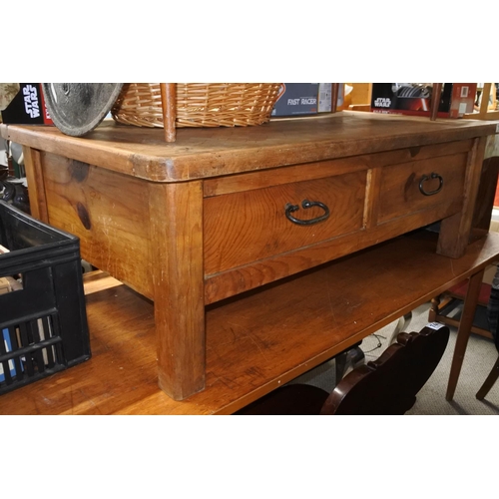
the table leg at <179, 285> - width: 0.09 m
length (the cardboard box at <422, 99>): 0.33 m
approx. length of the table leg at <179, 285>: 0.39 m
